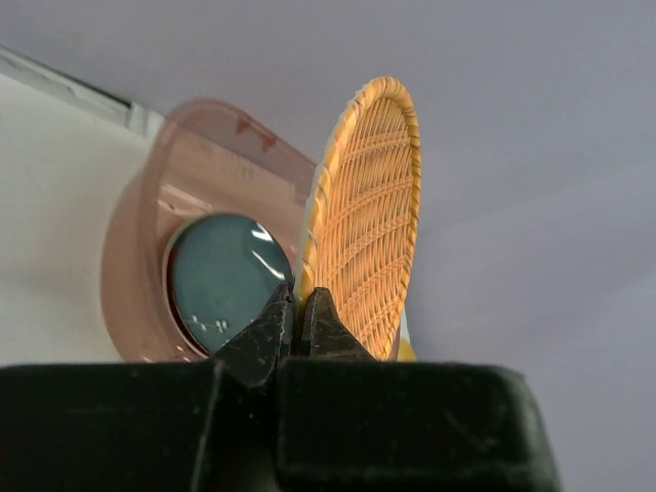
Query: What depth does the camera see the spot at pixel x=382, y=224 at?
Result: Its depth is about 22.2 cm.
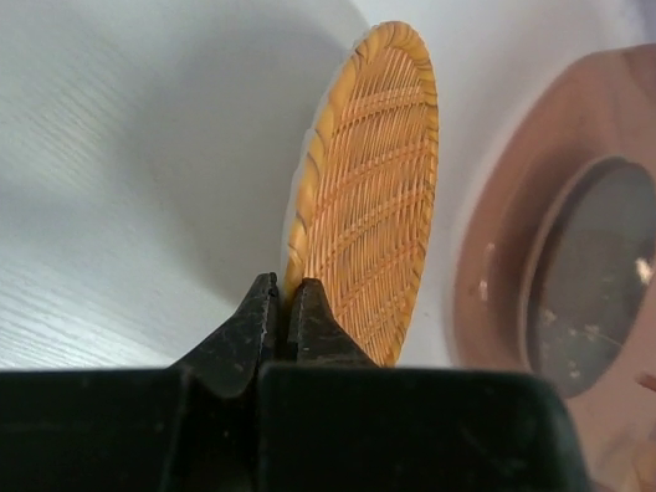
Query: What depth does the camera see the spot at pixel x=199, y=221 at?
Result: Its depth is about 22.9 cm.
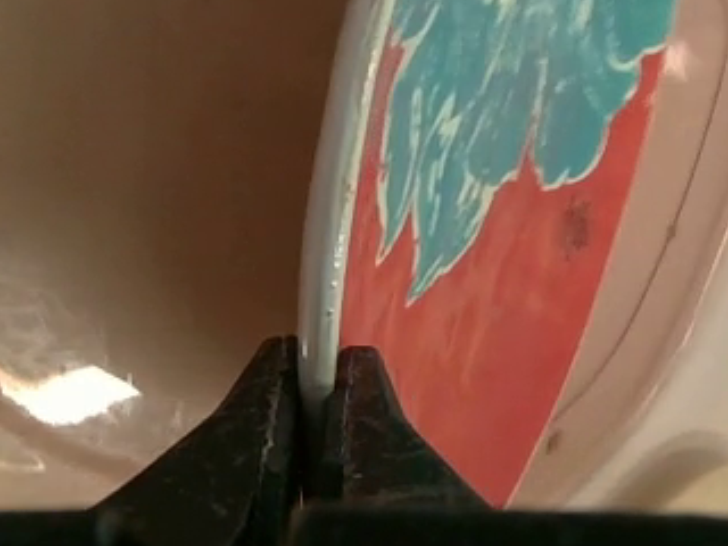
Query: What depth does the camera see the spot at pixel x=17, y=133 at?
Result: Its depth is about 18.2 cm.
